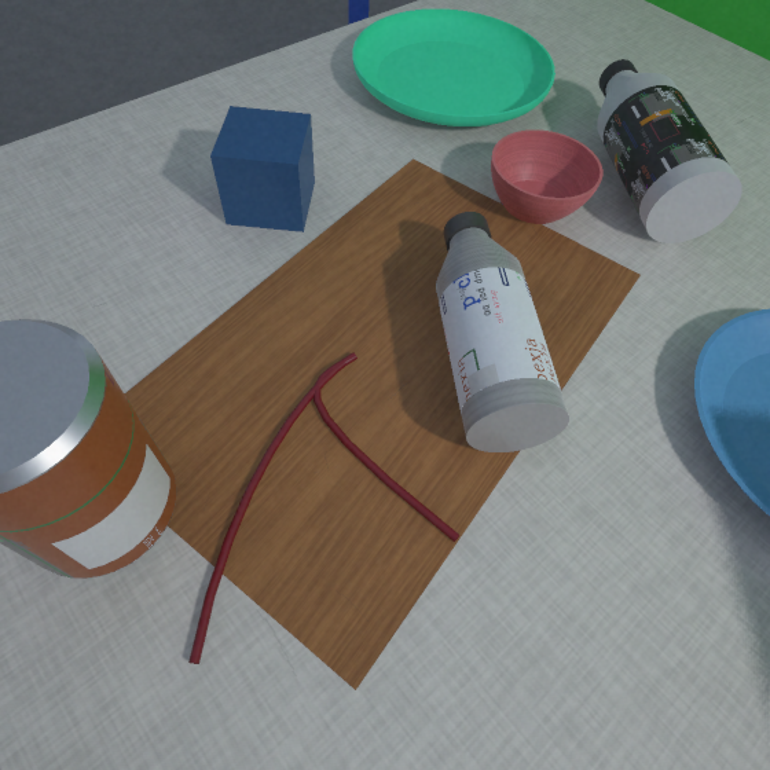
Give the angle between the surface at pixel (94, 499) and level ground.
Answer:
90°.
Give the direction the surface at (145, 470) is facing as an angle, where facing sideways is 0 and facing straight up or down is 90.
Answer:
0°.
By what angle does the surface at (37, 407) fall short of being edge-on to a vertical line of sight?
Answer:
90°.
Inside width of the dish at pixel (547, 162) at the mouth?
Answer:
3.0 in.
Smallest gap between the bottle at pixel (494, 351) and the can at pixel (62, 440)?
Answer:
6.0 in.
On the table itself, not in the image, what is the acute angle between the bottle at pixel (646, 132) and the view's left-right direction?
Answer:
85°.
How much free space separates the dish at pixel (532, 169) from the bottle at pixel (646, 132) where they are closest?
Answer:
1.0 in.
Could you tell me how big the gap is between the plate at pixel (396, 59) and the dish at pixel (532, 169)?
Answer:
1.7 in.
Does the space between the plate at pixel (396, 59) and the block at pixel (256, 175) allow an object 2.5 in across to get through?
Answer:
Yes.
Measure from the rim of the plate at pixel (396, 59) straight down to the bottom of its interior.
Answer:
0.8 in.
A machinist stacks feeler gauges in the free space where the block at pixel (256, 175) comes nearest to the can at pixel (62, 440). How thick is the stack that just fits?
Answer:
7.1 in.
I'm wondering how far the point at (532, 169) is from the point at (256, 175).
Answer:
8.6 in.
